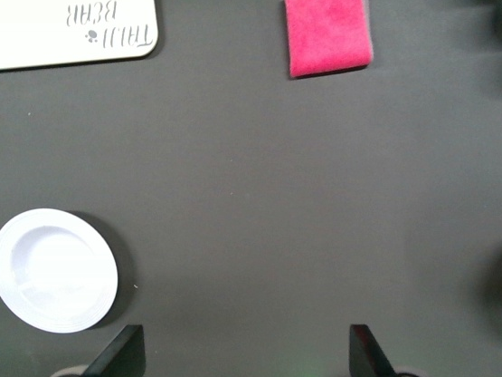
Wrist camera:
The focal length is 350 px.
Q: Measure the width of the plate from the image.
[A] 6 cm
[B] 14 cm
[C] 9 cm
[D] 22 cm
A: D
